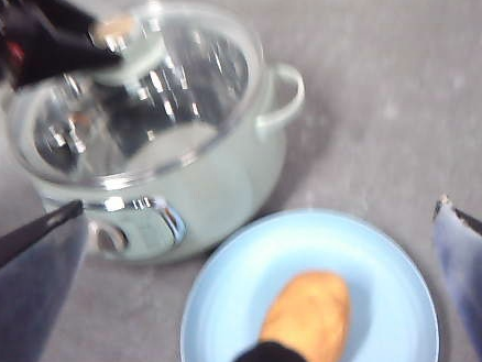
> After a horizontal flip of this photo, the lid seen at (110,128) would be on which side of the gripper: right or left?
right
> If this image were split down the middle into two tiles, which tile would hold the lid, right or left?
left
